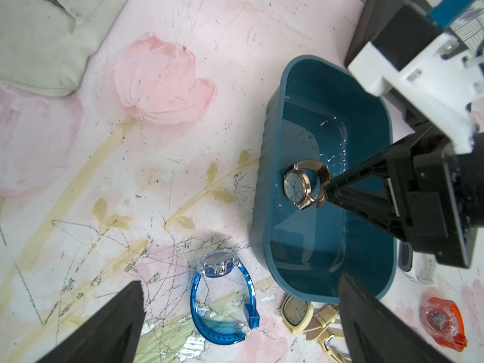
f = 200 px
Distance the end effector must still advance to draw level with the blue watch? Use a full sentence.
The forward distance from the fingertips along the approach axis to the blue watch is 7.3 cm.

How much lateral travel brings the tool tip in line with the blue watch? Use a full sentence.
The lateral shift required before the jaws line up with the blue watch is 2.3 cm to the left.

